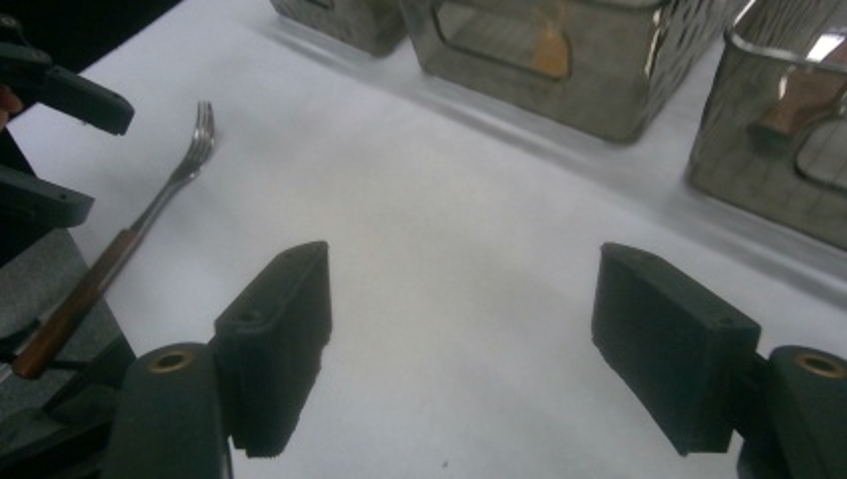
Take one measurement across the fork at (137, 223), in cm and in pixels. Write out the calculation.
True size ≈ 19.9 cm
Opposite edges: (26, 378), (213, 119)
Size in the image = √((213 - 26)² + (378 - 119)²) = 319 px
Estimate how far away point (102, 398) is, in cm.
30.4
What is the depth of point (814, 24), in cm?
22.5
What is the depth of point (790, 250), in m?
0.175
